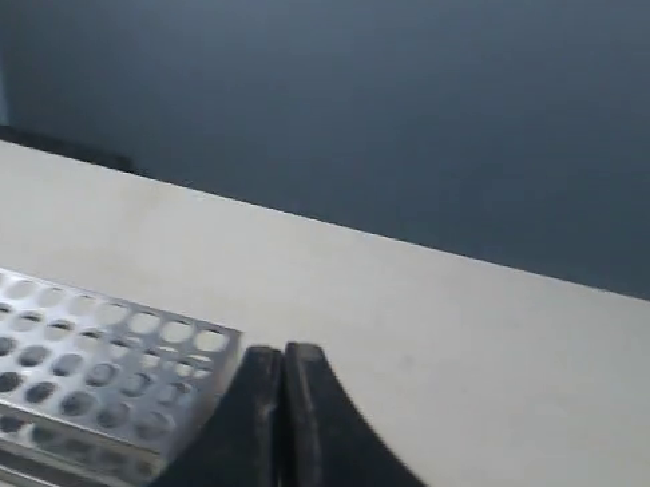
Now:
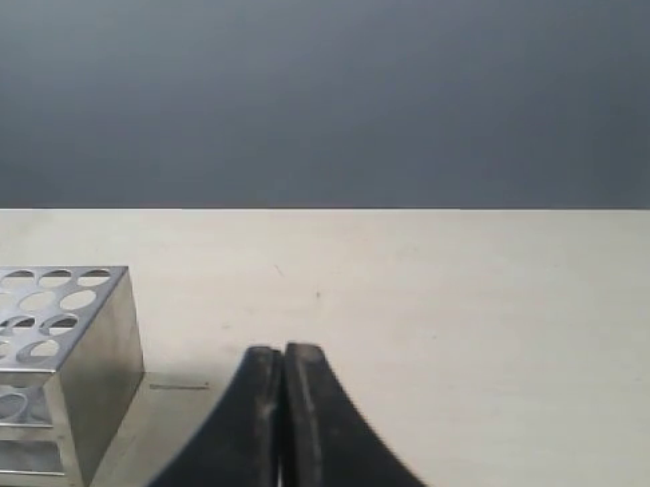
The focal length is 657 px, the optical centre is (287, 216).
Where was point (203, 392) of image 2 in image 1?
hidden
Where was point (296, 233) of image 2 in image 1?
[397, 278]
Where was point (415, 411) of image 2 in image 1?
out of view
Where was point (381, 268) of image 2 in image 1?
[475, 346]
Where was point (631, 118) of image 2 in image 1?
out of view
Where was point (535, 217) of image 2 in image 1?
[646, 318]
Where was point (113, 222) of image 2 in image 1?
[224, 221]
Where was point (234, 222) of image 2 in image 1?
[339, 249]
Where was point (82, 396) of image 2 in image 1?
hidden
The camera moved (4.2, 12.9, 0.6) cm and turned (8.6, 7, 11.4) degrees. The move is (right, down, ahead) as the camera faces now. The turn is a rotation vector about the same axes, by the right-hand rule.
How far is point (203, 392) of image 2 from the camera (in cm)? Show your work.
Same point in image 1: hidden, so can't triangulate
Depth ~ 44.3 cm
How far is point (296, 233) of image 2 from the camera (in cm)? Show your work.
Same point in image 1: (397, 278)
Lens distortion: small
Corrected for the turn = (397, 278) rotated by (-8.6, -7, -11.4) degrees = (338, 362)
Disparity in y = 362 - 233 = 129 px
Pixels from centre = 362 - 216 = 146 px
Depth = (focal length * move down - pixels from centre * move ahead) / disparity = (657 * 12.9 - 146 * 0.6) / 129 = (8475.3 - 87.6) / 129 = 8387.7 / 129 = 65.0 cm
